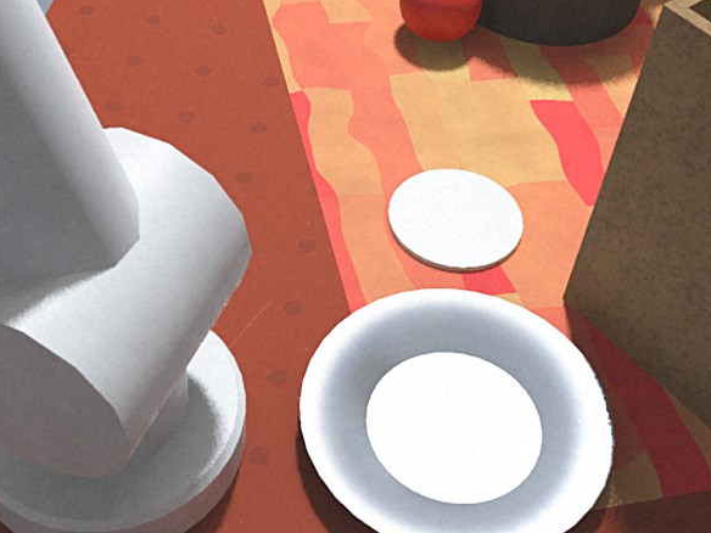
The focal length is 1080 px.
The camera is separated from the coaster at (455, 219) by 71cm.
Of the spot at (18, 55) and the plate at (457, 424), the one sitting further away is the plate at (457, 424).
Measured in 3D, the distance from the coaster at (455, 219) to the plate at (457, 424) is 16cm.
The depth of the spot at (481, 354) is 64cm.
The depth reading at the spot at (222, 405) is 57cm.
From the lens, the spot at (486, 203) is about 72cm away.
